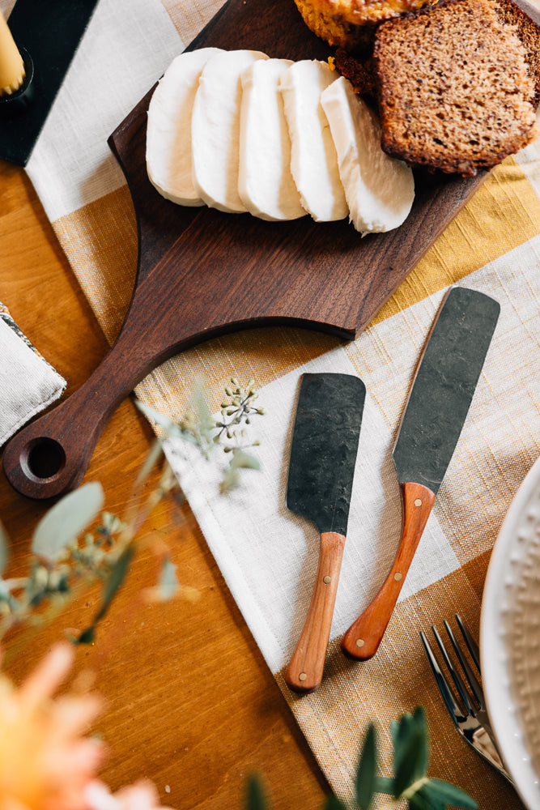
Find the depth of the hand-forged knife at column 429, row 439. Tell me briefly.
Answer:
Somewhere near 465 mm.
What is the distance between the hand-forged knife at column 429, row 439 and the wooden knife handle at column 393, row 585, measured point to point? Tell me briefly.
Answer:
I'd say 82 mm.
How far is the wooden knife handle at column 393, row 585 from me, looking through this camera? Tell me briefly.
Answer:
Close to 443 mm.
Please report the distance between the lens and the sliced white cheese at column 218, row 130. Tell me briefly.
Answer:
The sliced white cheese at column 218, row 130 sits about 456 mm away.
How far away from the viewer does the silver fork at column 470, row 703 sit? Tell me briefly.
Answer:
I'd estimate 429 mm.
Compute the depth of the surface at column 506, row 425 in camera coordinates. Tell me briefly.
Answer:
I'd say 474 mm.
how far is it the surface at column 34, row 94 to the sliced white cheese at column 218, row 130
Tell me briefly.
Answer:
Roughly 120 mm in a straight line.
